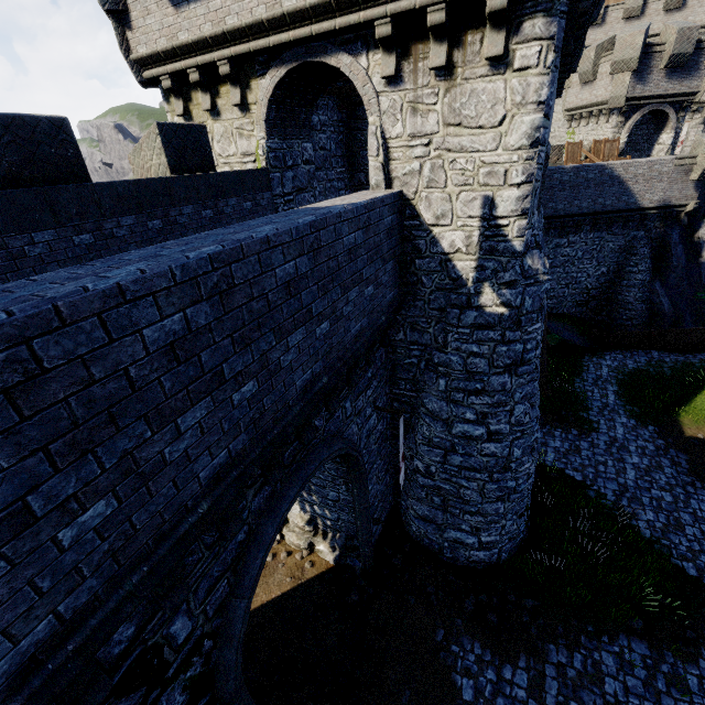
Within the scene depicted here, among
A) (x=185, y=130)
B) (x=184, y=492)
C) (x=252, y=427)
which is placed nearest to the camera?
(x=184, y=492)

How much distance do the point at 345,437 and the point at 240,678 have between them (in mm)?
4421

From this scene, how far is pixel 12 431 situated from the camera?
2305 millimetres

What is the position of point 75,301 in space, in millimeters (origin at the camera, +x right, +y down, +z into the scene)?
(-1977, -366, 2516)

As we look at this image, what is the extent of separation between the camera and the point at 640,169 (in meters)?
20.0

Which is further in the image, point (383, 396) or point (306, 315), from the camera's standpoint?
point (383, 396)

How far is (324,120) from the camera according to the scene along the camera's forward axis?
13820 millimetres

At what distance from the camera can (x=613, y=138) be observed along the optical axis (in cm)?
2333

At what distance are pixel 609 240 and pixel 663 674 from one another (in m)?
22.0

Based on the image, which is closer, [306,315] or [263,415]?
[263,415]

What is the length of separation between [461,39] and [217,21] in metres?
5.32

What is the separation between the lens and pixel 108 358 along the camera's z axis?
2.78 metres

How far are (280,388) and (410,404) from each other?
675 centimetres

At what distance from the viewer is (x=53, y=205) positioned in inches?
207

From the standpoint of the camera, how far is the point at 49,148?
5.60m

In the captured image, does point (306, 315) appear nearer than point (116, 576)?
No

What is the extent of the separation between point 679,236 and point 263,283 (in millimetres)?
28537

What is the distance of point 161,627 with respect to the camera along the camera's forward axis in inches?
169

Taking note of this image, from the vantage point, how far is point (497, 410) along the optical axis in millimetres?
9227

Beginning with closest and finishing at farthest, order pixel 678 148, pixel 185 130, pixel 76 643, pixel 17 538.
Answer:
pixel 17 538
pixel 76 643
pixel 185 130
pixel 678 148

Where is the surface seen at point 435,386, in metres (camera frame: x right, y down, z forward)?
(2.32, 0.94, 9.83)

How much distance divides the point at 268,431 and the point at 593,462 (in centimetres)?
1514

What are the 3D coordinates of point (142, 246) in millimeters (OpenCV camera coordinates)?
(-3895, -1973, 6543)
